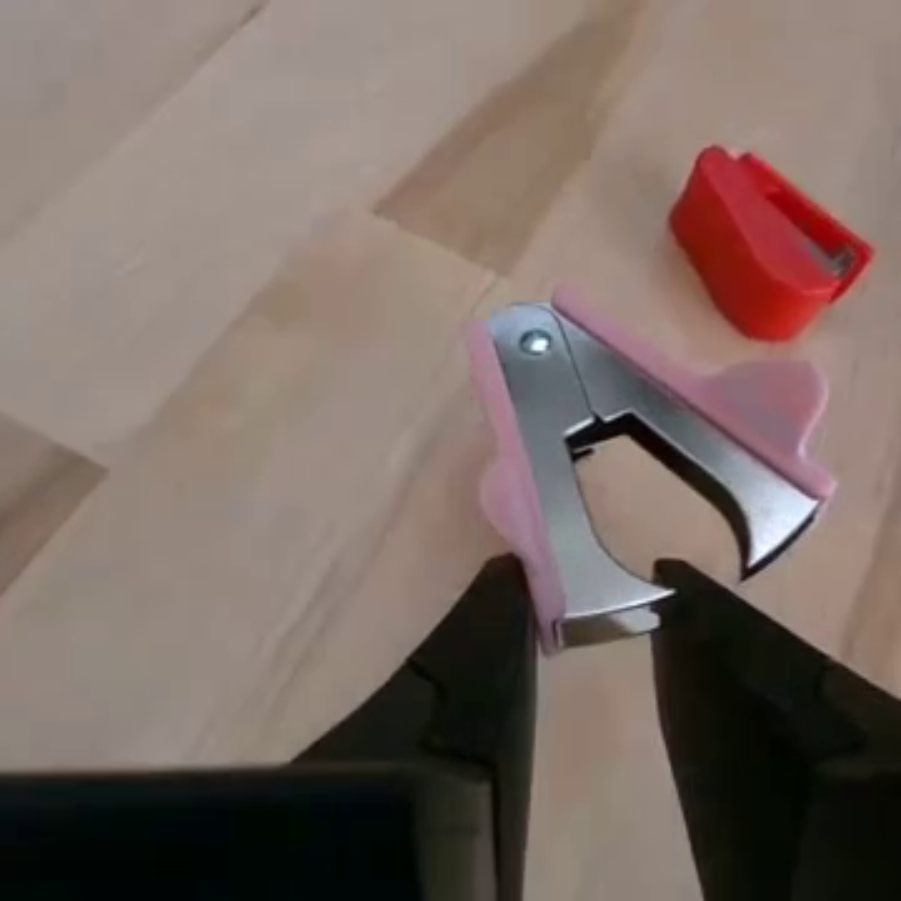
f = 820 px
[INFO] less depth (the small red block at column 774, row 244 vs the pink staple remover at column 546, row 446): the pink staple remover
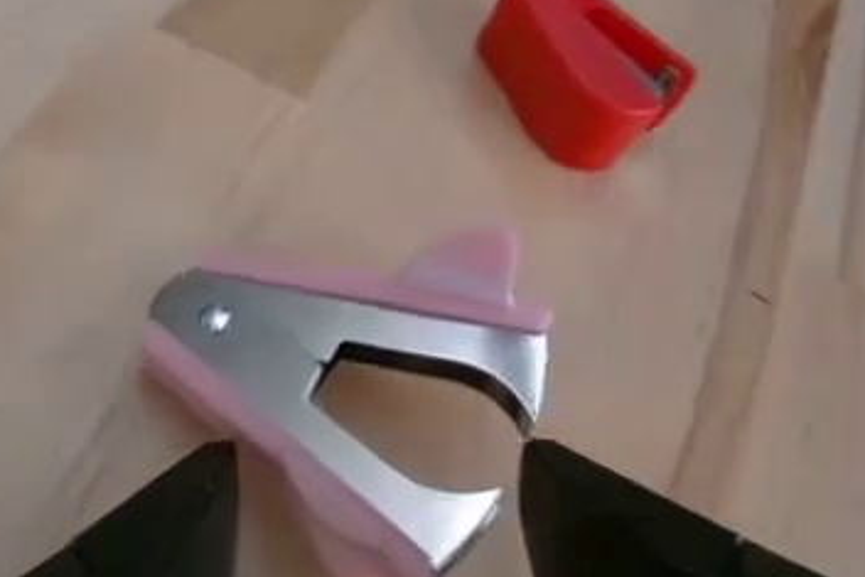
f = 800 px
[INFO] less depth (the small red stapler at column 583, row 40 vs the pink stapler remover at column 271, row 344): the pink stapler remover
